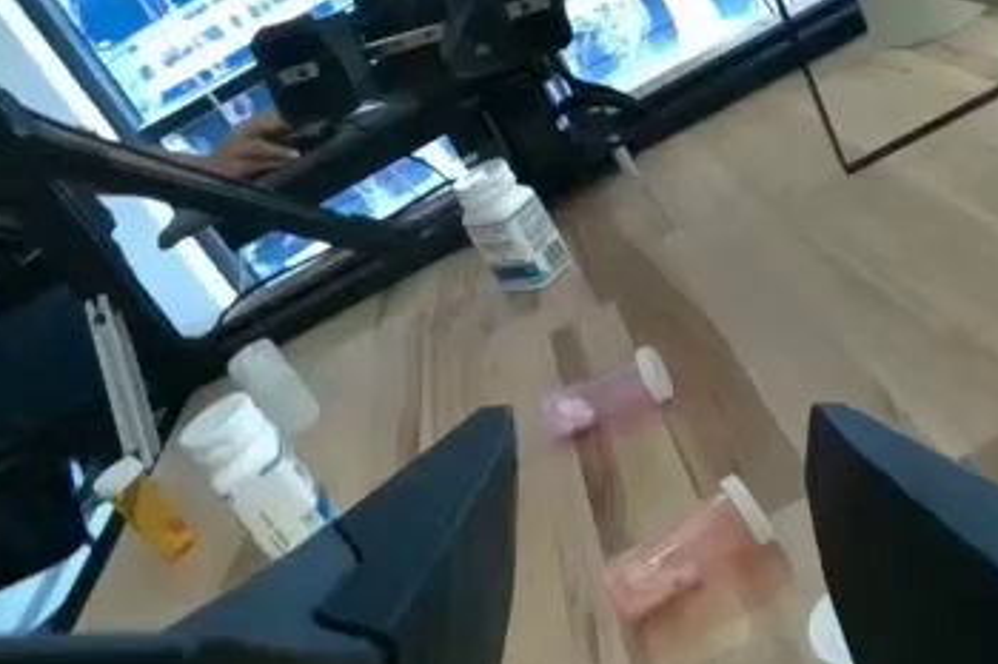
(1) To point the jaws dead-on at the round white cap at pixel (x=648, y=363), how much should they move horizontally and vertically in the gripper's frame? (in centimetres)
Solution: 1.6 cm right; 13.3 cm down
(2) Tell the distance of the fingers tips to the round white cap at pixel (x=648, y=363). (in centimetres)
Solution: 33.0 cm
